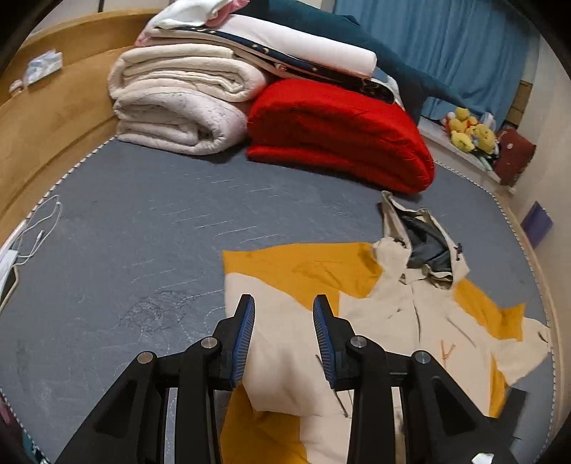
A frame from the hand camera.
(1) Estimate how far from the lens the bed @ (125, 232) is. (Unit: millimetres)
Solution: Roughly 382 mm.
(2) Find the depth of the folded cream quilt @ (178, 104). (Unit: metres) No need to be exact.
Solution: Somewhere near 0.47 m.
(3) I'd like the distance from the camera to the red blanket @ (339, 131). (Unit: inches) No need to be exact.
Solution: 20 in.
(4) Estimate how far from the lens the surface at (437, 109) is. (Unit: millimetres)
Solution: About 1114 mm.
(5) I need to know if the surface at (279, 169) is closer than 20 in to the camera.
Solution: no
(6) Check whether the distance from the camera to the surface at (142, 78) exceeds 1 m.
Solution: no
